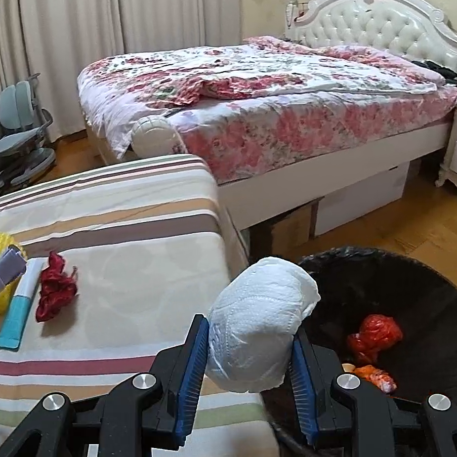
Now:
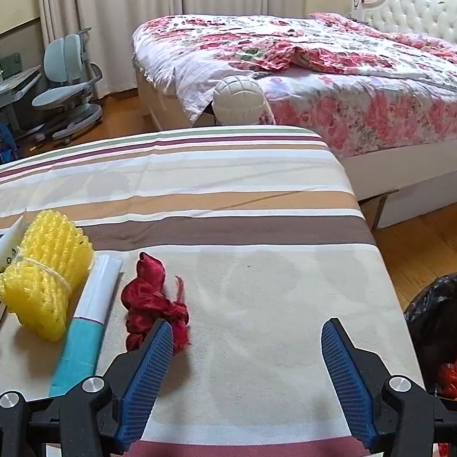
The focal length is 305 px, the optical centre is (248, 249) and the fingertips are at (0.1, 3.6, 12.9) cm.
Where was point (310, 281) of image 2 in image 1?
[158, 260]
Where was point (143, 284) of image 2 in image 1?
[51, 269]
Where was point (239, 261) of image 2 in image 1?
[115, 253]
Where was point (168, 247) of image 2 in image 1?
[71, 250]
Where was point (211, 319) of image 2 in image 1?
[92, 290]
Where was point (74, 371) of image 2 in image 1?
[12, 326]
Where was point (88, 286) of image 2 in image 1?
[23, 278]
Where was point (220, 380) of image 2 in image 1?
[91, 323]
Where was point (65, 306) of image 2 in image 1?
[8, 291]
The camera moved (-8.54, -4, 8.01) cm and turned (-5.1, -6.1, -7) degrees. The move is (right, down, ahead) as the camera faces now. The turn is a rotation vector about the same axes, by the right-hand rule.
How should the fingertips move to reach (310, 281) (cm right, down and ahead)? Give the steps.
Match in image 1: (158, 260)
Lens distortion: small
With the camera's turn undone = (158, 260) rotated by (5.1, 6.1, 7) degrees = (193, 224)
Shift in x = 193 − 310 = -117 px
Pixels from centre = 193 − 248 = -55 px
Depth = (focal length × move right − pixels from centre × move ahead) ÷ shift = (305 × (-8.54) − (-55) × 8.01) ÷ (-117) = (-2604.7 − (-440.55)) ÷ (-117) = -2164.15 ÷ (-117) = 18.5 cm
Right of the camera = (x − centre x) × depth ÷ focal length = (310 − 248) × 18.5 ÷ 305 = 3.8 cm
Down from the camera = (y − centre y) × depth ÷ focal length = (281 − 249) × 18.5 ÷ 305 = 1.9 cm
From the fingertips = (right, down, depth) − fingertips = (3.8, 1.9, 18.5) − (0.1, 3.6, 12.9) = (3.7, -1.7, 5.6) cm
Between the fingers? no
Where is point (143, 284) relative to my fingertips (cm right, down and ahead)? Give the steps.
Match in image 1: (51, 269)
Lens distortion: large, but it has little effect on this depth
With the camera's turn undone = (51, 269) rotated by (5.1, 6.1, 7) degrees = (95, 221)
Shift in y = 221 − 284 = -63 px
Pixels from centre = 221 − 249 = -28 px
Depth = (focal length × move down − pixels from centre × move ahead) ÷ shift = (305 × (-4) − (-28) × 8.01) ÷ (-63) = (-1220 − (-224.28)) ÷ (-63) = -995.72 ÷ (-63) = 15.8 cm
Right of the camera ≈ -5.7 cm
Down from the camera ≈ 1.9 cm
From the fingertips = (right, down, depth) − fingertips = (-5.7, 1.9, 15.8) − (0.1, 3.6, 12.9) = (-5.8, -1.7, 2.9) cm
Between the fingers? no
